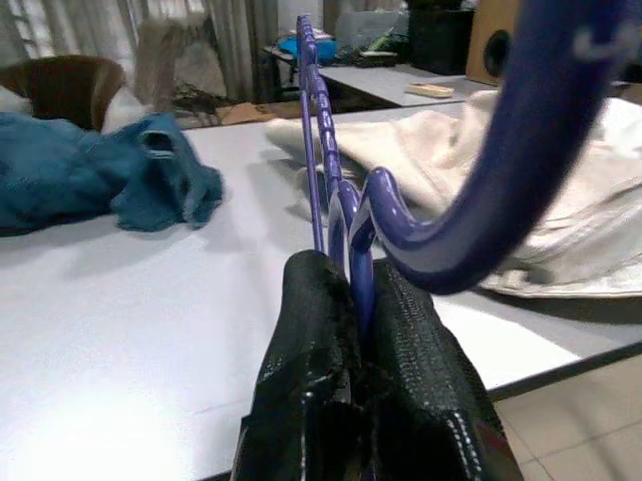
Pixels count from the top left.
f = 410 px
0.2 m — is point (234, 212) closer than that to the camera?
No
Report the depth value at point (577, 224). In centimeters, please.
Maybe 32.0 cm.
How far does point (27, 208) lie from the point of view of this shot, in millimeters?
Close to 394 mm.
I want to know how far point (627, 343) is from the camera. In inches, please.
Depth: 10.8 in.
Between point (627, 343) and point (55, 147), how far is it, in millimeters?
I'd say 533 mm.
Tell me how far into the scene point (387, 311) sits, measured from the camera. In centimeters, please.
Its depth is about 7.0 cm.
